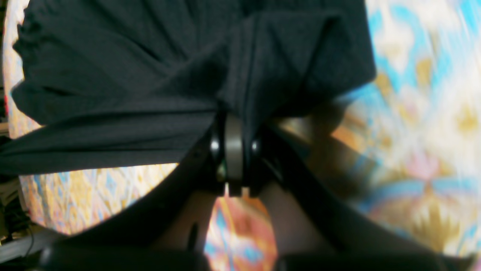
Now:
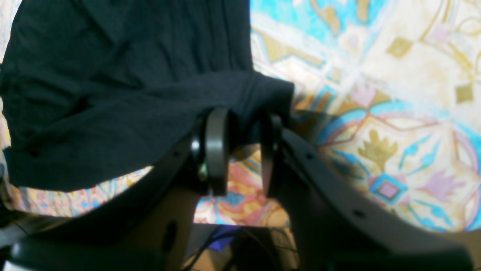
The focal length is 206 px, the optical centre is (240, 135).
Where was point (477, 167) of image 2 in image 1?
out of view
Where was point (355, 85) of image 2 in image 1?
[404, 155]
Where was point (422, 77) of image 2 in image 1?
out of view
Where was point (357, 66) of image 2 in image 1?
[406, 134]
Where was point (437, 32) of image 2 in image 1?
out of view
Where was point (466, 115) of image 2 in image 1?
out of view
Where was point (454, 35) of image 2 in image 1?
out of view
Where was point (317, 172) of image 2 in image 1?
on the gripper
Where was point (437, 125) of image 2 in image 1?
out of view
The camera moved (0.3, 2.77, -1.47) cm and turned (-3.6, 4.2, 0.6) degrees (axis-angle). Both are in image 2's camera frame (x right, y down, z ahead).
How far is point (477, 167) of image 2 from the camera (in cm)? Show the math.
Match in image 1: out of view, so can't triangulate
Depth: about 8.8 cm
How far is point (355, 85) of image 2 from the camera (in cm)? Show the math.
Match in image 1: (404, 155)
Lens distortion: small
Without the rotation = (404, 155) rotated by (3.6, -4.2, -0.6) degrees = (380, 140)
Shift in y = 140 - 85 = 55 px
Pixels from centre = 140 - 135 = 5 px
Depth = (focal length * move down - pixels from centre * move ahead) / shift = (206 * 2.77 - 5 * (-1.47)) / 55 = (570.62 - (-7.35)) / 55 = 577.97 / 55 = 10.5 cm
